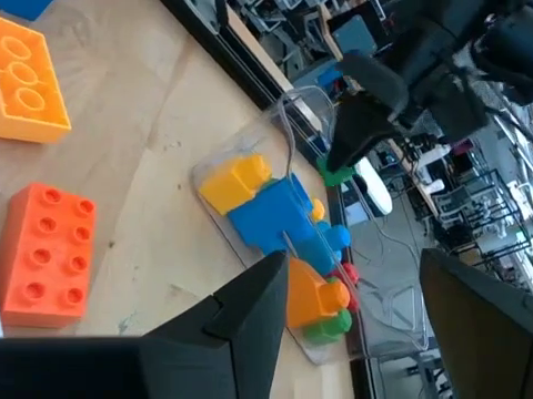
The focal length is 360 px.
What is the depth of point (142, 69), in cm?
31.3
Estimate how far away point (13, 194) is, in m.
0.180
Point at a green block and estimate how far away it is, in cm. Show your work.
Position in the image: (324, 331)
Opposite edges: (308, 340), (351, 319)
Size in the image = sqrt((351 - 308)**2 + (340 - 319)**2) = 48 px
True size ~ 4.6 cm
Distance from the camera = focal length * true size / size in the image = 360 * 4.6 / 48 = 34.5 cm
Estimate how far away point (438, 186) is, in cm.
306.1
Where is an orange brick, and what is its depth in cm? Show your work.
Position in the image: (43, 254)
Opposite edges: (36, 326), (49, 186)
Size in the image = sqrt((49 - 36)**2 + (326 - 186)**2) = 141 px
True size ~ 6.5 cm
Distance from the camera = focal length * true size / size in the image = 360 * 6.5 / 141 = 16.6 cm
